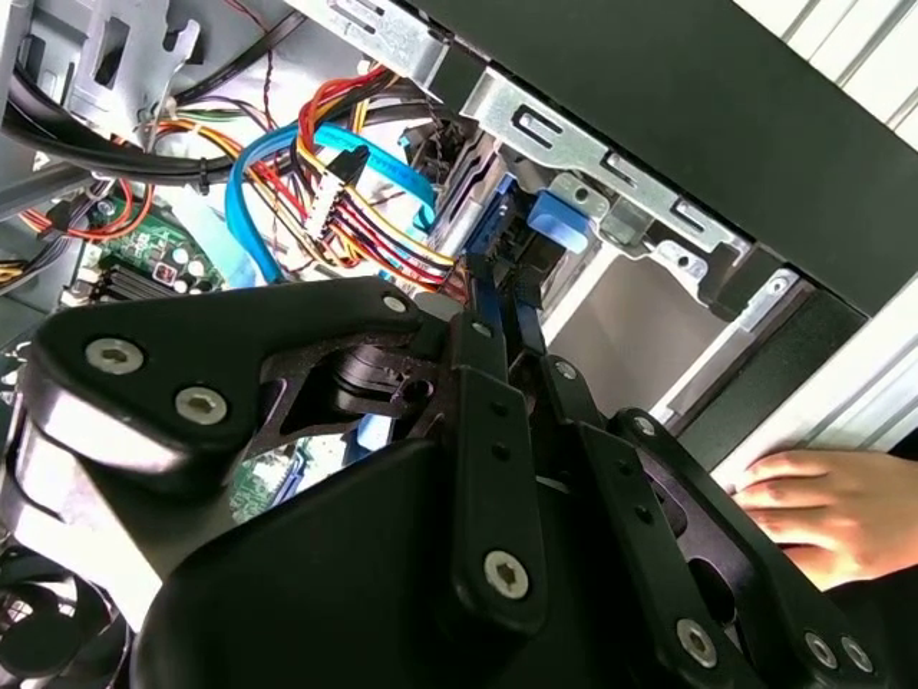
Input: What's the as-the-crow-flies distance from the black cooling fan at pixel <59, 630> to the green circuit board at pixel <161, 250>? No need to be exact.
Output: 222 millimeters
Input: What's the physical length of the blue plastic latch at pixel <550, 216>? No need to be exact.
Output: 17 millimeters
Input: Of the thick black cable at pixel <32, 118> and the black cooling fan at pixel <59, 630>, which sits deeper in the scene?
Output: The black cooling fan
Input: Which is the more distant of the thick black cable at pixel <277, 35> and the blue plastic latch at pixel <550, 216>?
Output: The thick black cable
